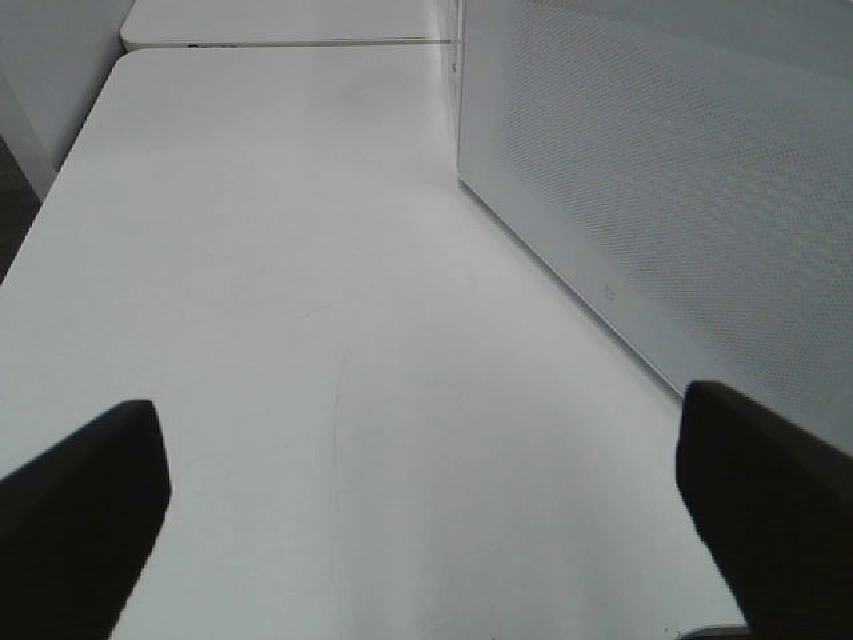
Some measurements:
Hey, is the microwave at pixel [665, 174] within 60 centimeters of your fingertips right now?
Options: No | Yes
Yes
